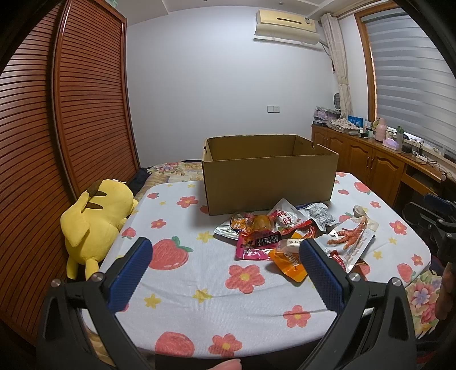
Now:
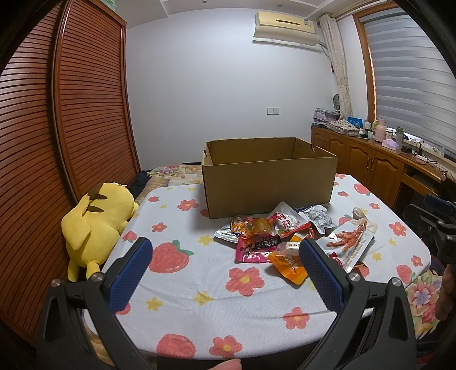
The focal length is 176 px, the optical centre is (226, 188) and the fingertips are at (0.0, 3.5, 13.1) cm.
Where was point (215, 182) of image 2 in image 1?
[215, 178]
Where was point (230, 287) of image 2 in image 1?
[230, 284]
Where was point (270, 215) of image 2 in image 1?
[270, 212]
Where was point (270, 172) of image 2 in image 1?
[270, 168]
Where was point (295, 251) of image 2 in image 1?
[295, 249]
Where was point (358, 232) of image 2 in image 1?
[359, 230]
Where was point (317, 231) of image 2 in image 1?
[318, 228]
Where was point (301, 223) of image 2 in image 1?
[301, 220]
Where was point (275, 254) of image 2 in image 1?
[275, 251]
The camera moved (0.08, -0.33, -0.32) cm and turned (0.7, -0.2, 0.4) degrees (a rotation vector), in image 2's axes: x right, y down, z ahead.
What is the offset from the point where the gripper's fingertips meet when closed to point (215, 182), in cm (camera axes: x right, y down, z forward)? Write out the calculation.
In image 1: (215, 178)
Lens distortion: small
With the camera's turn undone = (215, 178) rotated by (-0.7, 0.2, -0.4) degrees = (216, 180)
Disparity in y = 180 − 182 = -2 px, too small to triangulate
Estimated depth ≈ 33.3 cm
Right of the camera = (x − centre x) × depth / focal length = (215 − 226) × 33.3 / 176 = -2.1 cm
Down from the camera = (y − centre y) × depth / focal length = (182 − 188) × 33.3 / 176 = -1.1 cm
Offset = (right, down, depth) − fingertips = (-2.1, -1.1, 33.3) − (0.0, 3.5, 13.1) = (-2.1, -4.6, 20.2) cm
Between the fingers? no
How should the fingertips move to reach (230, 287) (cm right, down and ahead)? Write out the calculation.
In image 1: (230, 284)
Lens distortion: too large to triangulate
Estimated depth ≈ 22.0 cm
Right of the camera ≈ 0.6 cm
Down from the camera ≈ 14.0 cm
Offset = (right, down, depth) − fingertips = (0.6, 14.0, 22.0) − (0.0, 3.5, 13.1) = (0.6, 10.5, 8.9) cm
Between the fingers? no
